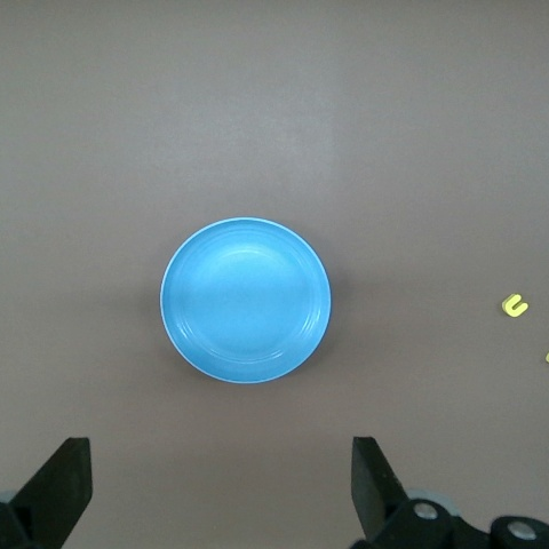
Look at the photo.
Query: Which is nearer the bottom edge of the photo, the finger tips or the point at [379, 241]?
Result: The finger tips.
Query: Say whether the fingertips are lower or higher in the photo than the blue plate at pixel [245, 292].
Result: Lower.
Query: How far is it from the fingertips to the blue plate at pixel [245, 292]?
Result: Roughly 0.373 metres.
